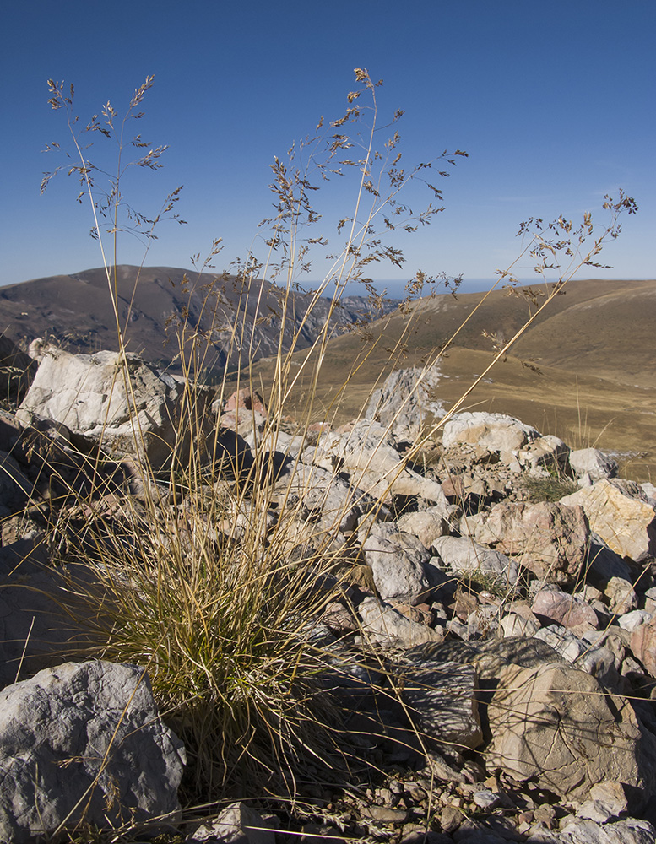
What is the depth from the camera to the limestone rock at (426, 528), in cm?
368.9
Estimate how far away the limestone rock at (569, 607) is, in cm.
288.1
